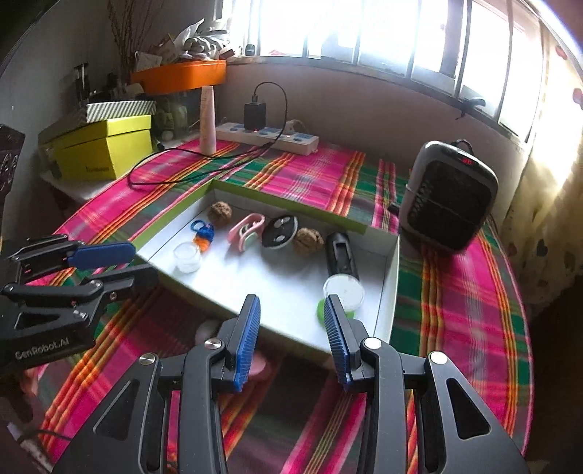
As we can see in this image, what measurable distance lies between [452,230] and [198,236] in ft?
1.002

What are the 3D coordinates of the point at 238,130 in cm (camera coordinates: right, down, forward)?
(-12.1, -27.0, 47.5)

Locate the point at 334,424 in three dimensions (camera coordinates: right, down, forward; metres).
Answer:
(0.033, 0.132, 0.123)

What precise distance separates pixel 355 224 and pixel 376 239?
0.095 ft

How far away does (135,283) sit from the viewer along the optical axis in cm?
11.6

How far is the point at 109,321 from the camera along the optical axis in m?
0.156

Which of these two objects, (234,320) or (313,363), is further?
(313,363)

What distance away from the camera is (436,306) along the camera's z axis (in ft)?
0.657

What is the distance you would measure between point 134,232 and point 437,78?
28.42 inches

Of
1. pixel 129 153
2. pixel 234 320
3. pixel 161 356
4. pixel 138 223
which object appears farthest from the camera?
pixel 129 153

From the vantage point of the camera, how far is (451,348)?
16.4 centimetres

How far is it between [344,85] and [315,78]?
3.10 inches

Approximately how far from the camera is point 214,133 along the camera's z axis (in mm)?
393

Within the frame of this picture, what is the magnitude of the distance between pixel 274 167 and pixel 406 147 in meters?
0.368

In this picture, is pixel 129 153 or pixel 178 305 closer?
pixel 178 305

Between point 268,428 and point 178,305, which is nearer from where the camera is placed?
point 268,428

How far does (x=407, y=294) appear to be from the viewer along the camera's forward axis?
0.212 meters

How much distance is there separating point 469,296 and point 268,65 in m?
0.690

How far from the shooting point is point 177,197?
30.2 centimetres

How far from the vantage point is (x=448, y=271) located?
0.239m

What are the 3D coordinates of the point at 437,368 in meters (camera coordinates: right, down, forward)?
(0.053, 0.045, 0.058)

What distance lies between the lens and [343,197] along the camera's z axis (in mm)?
326

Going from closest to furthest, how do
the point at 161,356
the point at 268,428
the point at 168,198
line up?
1. the point at 268,428
2. the point at 161,356
3. the point at 168,198
